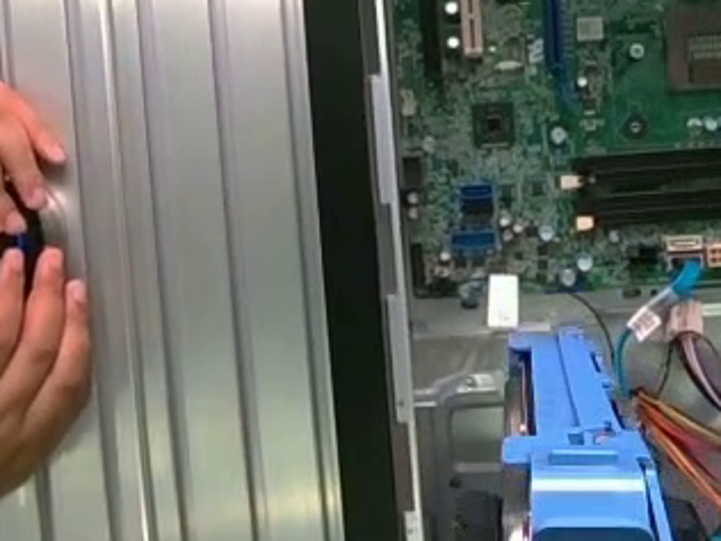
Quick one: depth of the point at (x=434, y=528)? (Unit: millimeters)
Roughly 488 mm from the viewpoint.

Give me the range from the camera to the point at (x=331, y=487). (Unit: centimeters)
The camera is 50.6 cm from the point at (x=331, y=487).

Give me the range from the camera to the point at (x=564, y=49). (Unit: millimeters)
Looks like 438 mm.

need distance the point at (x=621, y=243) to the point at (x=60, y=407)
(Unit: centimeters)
Looks like 30.2 cm.

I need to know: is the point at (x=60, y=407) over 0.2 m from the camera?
yep

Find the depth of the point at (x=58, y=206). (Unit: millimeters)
Maybe 519 mm.

